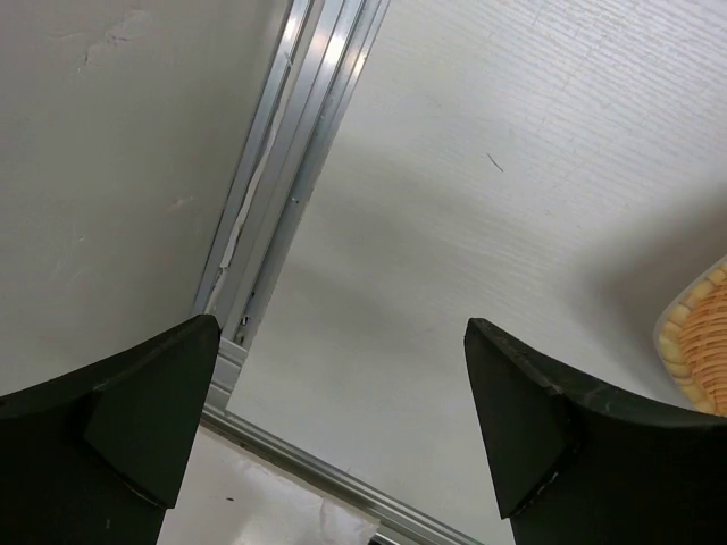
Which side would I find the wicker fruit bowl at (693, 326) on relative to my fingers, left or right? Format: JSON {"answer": "right"}
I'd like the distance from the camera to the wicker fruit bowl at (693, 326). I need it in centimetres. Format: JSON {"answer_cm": 20.6}
